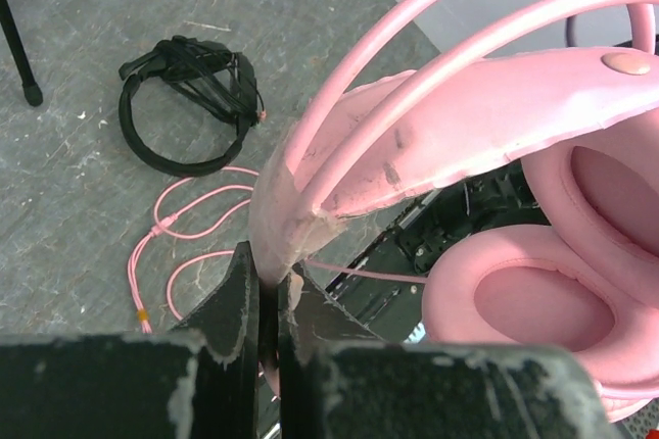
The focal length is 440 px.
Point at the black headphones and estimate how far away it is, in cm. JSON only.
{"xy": [184, 60], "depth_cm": 52.3}
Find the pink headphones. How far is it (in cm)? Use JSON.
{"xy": [590, 111], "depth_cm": 10.4}
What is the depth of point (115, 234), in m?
0.494
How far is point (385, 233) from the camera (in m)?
0.626
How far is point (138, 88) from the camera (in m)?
0.542
